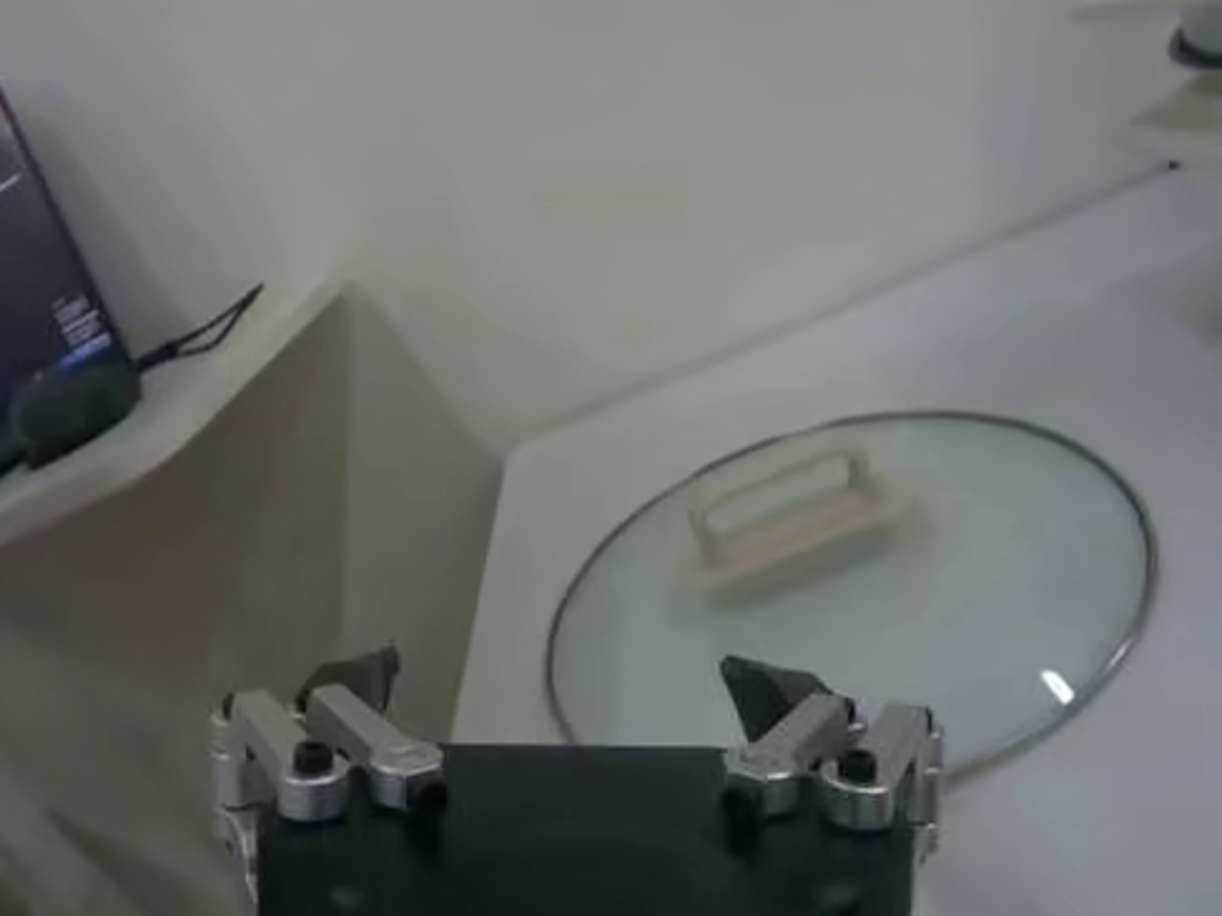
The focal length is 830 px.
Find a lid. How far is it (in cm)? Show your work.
Pixel: (909, 553)
Endpoints: (589, 561), (1149, 610)
Size in pixels = sqrt((1149 - 589)**2 + (610 - 561)**2) = 562 px
Physical size ~ 27.6 cm
Depth = focal length * physical size / size in pixels = 830 * 27.6 / 562 = 40.8 cm
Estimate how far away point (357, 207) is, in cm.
65.3
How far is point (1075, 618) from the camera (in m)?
0.316
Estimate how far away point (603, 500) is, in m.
0.573
